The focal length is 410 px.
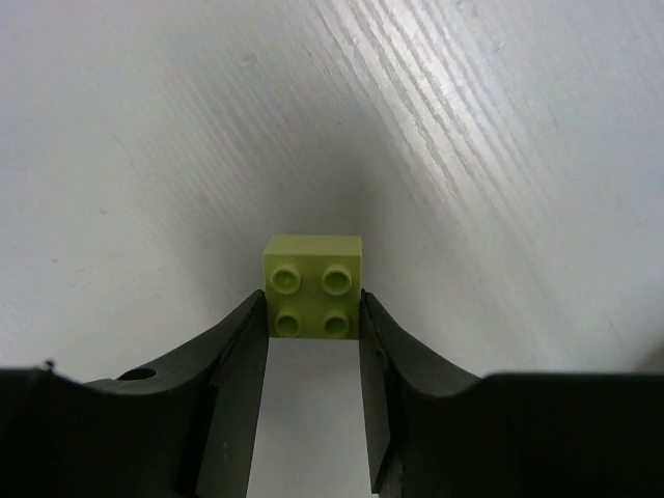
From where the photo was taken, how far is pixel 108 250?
17.1cm

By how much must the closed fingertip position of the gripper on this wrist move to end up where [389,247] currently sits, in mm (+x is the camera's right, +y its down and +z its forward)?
(29, -20, 11)

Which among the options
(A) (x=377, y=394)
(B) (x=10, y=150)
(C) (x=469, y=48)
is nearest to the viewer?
(A) (x=377, y=394)

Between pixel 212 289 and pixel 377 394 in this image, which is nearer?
pixel 377 394

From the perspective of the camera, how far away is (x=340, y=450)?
19.6 cm

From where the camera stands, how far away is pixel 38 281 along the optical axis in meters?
0.18

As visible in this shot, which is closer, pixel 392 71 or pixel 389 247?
pixel 392 71

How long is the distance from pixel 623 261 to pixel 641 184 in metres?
0.03

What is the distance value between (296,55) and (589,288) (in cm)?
14.2

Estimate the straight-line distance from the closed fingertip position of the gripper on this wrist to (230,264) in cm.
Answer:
4.2

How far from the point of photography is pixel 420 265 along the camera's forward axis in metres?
0.16

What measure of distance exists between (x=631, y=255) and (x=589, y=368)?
2.02 inches

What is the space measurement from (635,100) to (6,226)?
24.7cm

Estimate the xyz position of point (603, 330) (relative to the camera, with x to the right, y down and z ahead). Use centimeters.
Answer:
(11.1, 3.1, 16.5)

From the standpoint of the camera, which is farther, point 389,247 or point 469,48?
point 389,247

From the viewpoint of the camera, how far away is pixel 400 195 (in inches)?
6.04

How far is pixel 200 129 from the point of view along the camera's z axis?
15.1 cm

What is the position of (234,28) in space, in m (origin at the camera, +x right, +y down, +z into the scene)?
(-0.034, -0.078, 0.139)

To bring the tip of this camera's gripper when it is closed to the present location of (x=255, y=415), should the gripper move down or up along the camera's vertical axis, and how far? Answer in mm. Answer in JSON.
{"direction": "down", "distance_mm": 30}

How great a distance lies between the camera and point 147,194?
0.16m

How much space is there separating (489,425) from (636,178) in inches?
5.88

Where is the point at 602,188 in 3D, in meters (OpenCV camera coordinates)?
(0.098, -0.024, 0.146)

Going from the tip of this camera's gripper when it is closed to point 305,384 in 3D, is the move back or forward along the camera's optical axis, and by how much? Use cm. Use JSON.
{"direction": "forward", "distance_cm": 3.5}

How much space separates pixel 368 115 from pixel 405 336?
0.08 meters

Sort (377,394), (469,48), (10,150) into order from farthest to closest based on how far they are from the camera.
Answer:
(10,150) → (469,48) → (377,394)

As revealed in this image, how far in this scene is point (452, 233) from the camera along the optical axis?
0.514 ft

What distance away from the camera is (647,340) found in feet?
0.54
